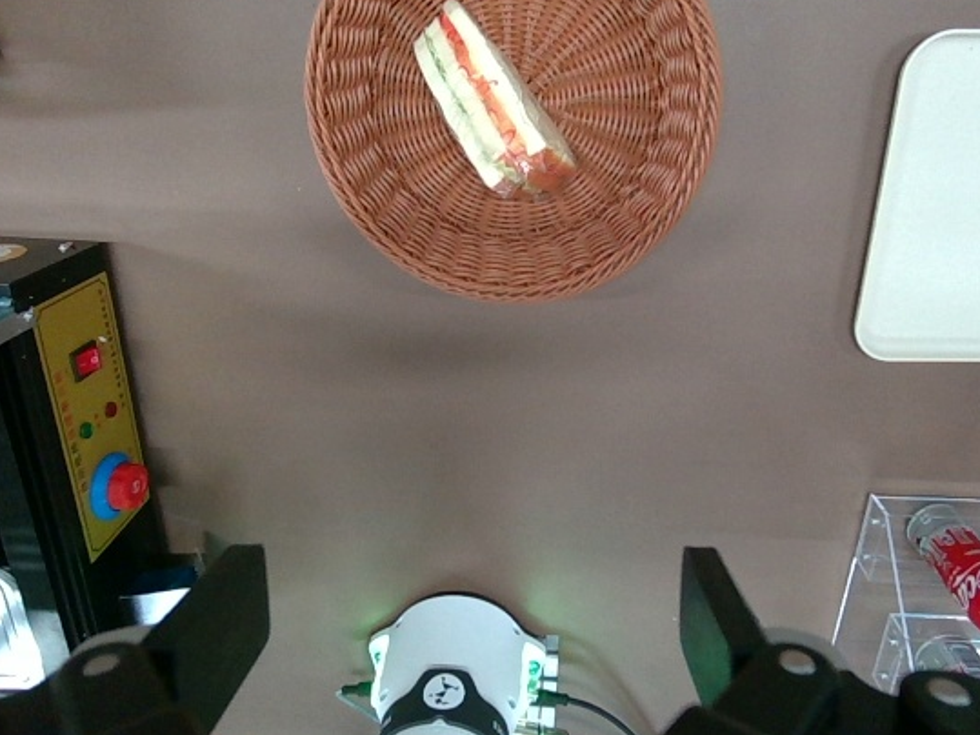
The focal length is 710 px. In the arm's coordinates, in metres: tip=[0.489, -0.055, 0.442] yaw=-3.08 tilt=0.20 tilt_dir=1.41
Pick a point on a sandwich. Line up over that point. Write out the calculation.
Sandwich: at (491, 102)
Spot straight below the gripper: (536, 209)
Gap right in the image ≈ -0.026 m
Gap up in the image ≈ 0.086 m
Image right, in the arm's axes = (cos(yaw), sin(yaw)) = (cos(-3.08), sin(-3.08)) = (-0.998, -0.062)
Image up, in the arm's axes = (-sin(yaw), cos(yaw)) = (0.062, -0.998)
Move = gap right × image right + gap up × image up = -0.026 × (-0.998, -0.062) + 0.086 × (0.062, -0.998) = (0.031, -0.084) m
New position = tip + move = (0.489, -0.055) + (0.031, -0.084) = (0.520, -0.139) m
Length of the move = √(0.031² + (-0.084)²) = 0.090 m
Lined up before the move (within 0.02 m)? 0.090 ≥ 0.02, so no
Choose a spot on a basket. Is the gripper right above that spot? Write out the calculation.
Basket: at (400, 213)
Spot straight below the gripper: (536, 209)
Gap right in the image ≈ -0.106 m
Gap up in the image ≈ 0.000 m
Image right, in the arm's axes = (cos(yaw), sin(yaw)) = (cos(-3.08), sin(-3.08)) = (-0.998, -0.062)
Image up, in the arm's axes = (-sin(yaw), cos(yaw)) = (0.062, -0.998)
Move = gap right × image right + gap up × image up = -0.106 × (-0.998, -0.062) + 0.000 × (0.062, -0.998) = (0.106, 0.007) m
New position = tip + move = (0.489, -0.055) + (0.106, 0.007) = (0.595, -0.048) m
Length of the move = √(0.106² + 0.007²) = 0.106 m
Lined up (within 0.02 m)? 0.106 ≥ 0.02, so no
